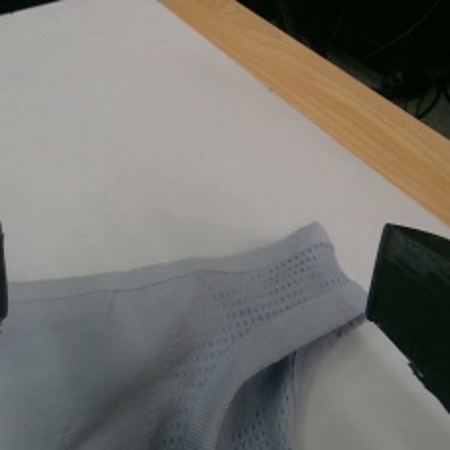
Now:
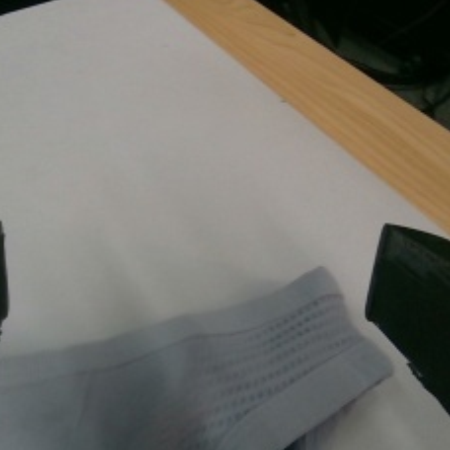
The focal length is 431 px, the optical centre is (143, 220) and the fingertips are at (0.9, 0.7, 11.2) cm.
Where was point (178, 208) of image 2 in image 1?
[179, 176]
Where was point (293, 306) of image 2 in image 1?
[289, 253]
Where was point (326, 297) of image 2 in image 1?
[319, 245]
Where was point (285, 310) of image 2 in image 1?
[283, 257]
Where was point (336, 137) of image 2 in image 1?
[319, 124]
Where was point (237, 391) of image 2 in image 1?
[240, 315]
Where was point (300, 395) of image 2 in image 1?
[297, 319]
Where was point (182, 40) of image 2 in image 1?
[179, 38]
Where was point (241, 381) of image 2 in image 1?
[244, 307]
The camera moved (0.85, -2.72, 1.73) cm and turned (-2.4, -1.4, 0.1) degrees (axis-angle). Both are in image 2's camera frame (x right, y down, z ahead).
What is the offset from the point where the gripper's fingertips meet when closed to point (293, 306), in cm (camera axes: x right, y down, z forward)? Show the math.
In image 1: (289, 253)
Lens distortion: small
Corrected for the turn = (289, 253) rotated by (2.4, 1.4, -0.1) degrees = (301, 235)
Disparity in y = 235 - 306 = -71 px
Pixels from centre = 235 - 220 = 15 px
Depth = (focal length * move down - pixels from centre * move ahead) / disparity = (431 * (-2.72) - 15 * 1.73) / (-71) = (-1172.32 - 25.95) / (-71) = -1198.27 / (-71) = 16.9 cm
Right of the camera = (x - centre x) * depth / focal length = (293 - 143) * 16.9 / 431 = 5.9 cm
Down from the camera = (y - centre y) * depth / focal length = (306 - 220) * 16.9 / 431 = 3.4 cm
Offset = (right, down, depth) - fingertips = (5.9, 3.4, 16.9) - (0.9, 0.7, 11.2) = (5.0, 2.7, 5.7) cm
If I closed now, would that point be between the fingertips? no
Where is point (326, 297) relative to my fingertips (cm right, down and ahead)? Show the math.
In image 1: (319, 245)
Lens distortion: small
Corrected for the turn = (319, 245) rotated by (2.4, 1.4, -0.1) degrees = (331, 227)
Disparity in y = 227 - 297 = -70 px
Pixels from centre = 227 - 220 = 7 px
Depth = (focal length * move down - pixels from centre * move ahead) / disparity = (431 * (-2.72) - 7 * 1.73) / (-70) = (-1172.32 - 12.11) / (-70) = -1184.43 / (-70) = 16.9 cm
Right of the camera = (x - centre x) * depth / focal length = (326 - 143) * 16.9 / 431 = 7.2 cm
Down from the camera = (y - centre y) * depth / focal length = (297 - 220) * 16.9 / 431 = 3.0 cm
Offset = (right, down, depth) - fingertips = (7.2, 3.0, 16.9) - (0.9, 0.7, 11.2) = (6.3, 2.3, 5.7) cm
If I closed now, would that point be between the fingertips? no
